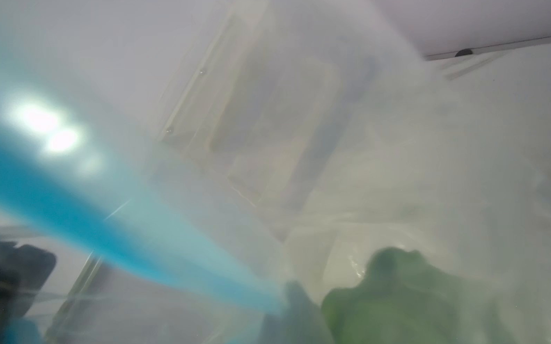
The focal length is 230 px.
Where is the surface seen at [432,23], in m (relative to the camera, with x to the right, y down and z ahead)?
(0.329, -0.289, 0.459)

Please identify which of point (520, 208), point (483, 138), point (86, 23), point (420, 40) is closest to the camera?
point (520, 208)

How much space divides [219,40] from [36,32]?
0.311 metres

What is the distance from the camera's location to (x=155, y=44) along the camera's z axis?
19.23 inches

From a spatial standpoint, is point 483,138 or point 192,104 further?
point 192,104

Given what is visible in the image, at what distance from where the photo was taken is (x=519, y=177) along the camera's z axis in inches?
12.12

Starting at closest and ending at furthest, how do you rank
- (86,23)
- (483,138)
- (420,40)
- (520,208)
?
1. (520,208)
2. (483,138)
3. (86,23)
4. (420,40)

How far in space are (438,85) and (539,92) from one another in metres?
0.160

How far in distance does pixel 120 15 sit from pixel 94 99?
161 millimetres

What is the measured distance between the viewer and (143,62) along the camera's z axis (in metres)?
0.489

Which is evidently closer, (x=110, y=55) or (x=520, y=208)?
(x=520, y=208)

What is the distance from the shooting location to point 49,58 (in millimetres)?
437

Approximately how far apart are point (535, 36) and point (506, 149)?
0.208 meters

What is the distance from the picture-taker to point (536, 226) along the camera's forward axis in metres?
0.278

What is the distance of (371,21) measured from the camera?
0.543 meters

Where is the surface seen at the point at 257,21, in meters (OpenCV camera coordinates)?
(-0.030, -0.250, 0.409)

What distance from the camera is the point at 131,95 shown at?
49.6 centimetres

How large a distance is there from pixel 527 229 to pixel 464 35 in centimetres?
36.5

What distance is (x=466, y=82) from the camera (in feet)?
1.381

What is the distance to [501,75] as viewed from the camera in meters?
0.376

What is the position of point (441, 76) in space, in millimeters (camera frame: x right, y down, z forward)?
(353, -189, 470)

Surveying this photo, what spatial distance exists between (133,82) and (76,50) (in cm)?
9.8

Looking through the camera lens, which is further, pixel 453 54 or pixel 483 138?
pixel 453 54
